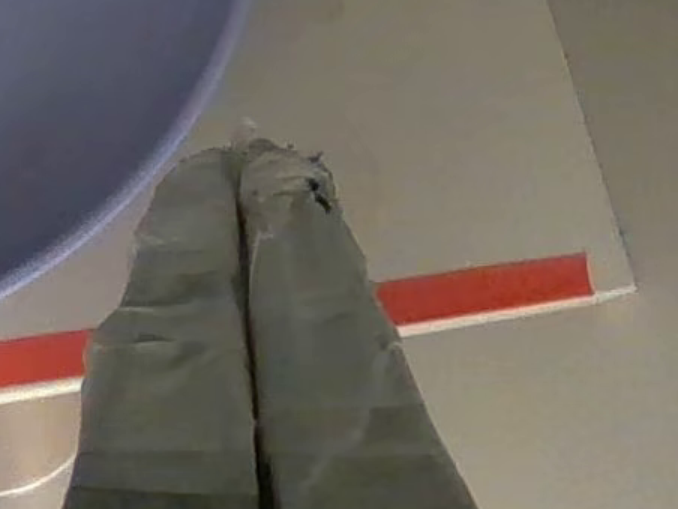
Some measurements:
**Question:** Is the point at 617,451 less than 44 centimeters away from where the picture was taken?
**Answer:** Yes.

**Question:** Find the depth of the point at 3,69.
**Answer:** Around 18.9 centimeters.

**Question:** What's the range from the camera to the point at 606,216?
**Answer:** Around 22.1 centimeters.

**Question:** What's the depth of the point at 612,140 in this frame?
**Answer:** Around 21.3 centimeters.

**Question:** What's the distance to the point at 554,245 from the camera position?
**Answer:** Around 22.1 centimeters.

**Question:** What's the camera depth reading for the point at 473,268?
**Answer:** Around 21.3 centimeters.

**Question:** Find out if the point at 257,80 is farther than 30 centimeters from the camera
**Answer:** No.

